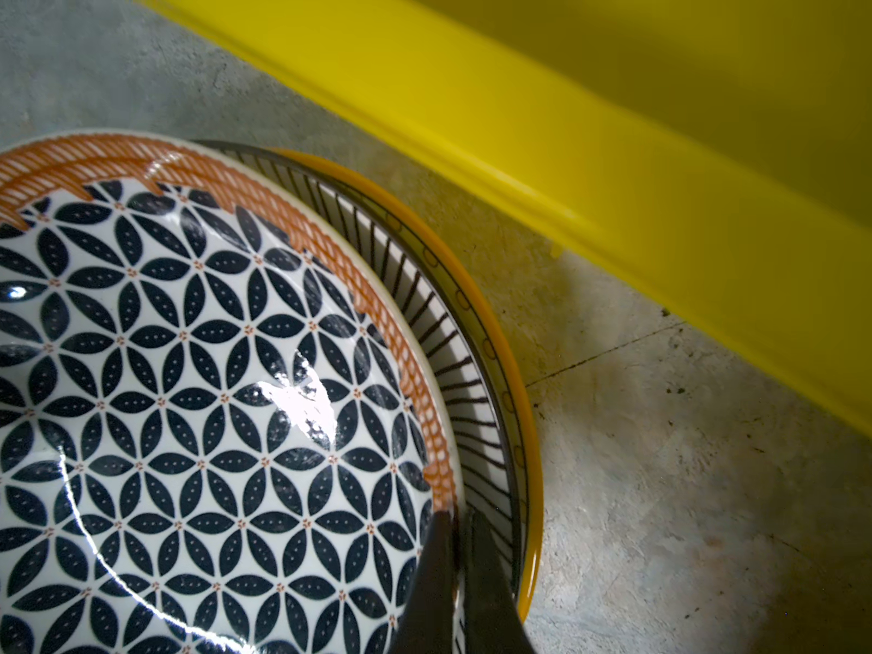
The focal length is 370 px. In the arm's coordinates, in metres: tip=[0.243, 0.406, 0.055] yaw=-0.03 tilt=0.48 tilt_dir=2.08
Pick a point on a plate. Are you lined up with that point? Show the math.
Plate: pixel (171, 348)
Spot straight below the gripper: (486, 452)
Gap right in the picture ≈ -0.111 m
Gap up in the picture ≈ 0.040 m
Picture right, in the arm's axes = (cos(yaw), sin(yaw)) = (cos(-0.03), sin(-0.03)) = (1.000, -0.030)
Picture up, in the arm's axes = (-sin(yaw), cos(yaw)) = (0.030, 1.000)
Move = gap right × picture right + gap up × picture up = -0.111 × (1.000, -0.030) + 0.040 × (0.030, 1.000) = (-0.110, 0.043) m
New position = tip + move = (0.243, 0.406) + (-0.110, 0.043) = (0.133, 0.449) m
Distance to move = √((-0.110)² + 0.043²) = 0.118 m
Lined up (within 0.02 m)? 0.118 ≥ 0.02, so no
